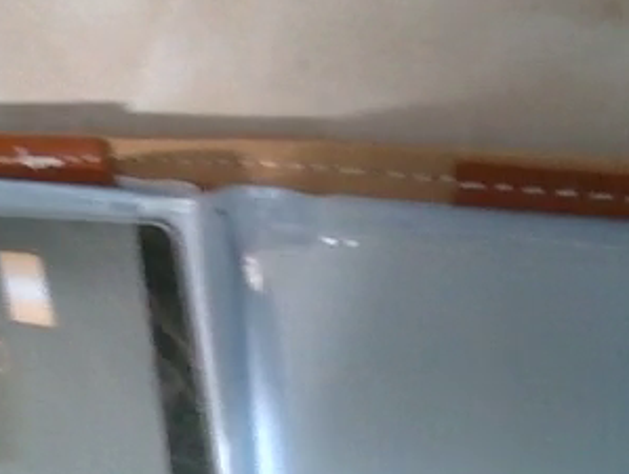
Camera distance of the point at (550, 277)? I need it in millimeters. 94
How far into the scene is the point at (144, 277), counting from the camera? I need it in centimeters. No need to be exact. 11
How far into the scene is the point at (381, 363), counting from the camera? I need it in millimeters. 103
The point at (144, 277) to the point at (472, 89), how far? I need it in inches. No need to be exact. 2
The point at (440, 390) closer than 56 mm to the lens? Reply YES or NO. NO
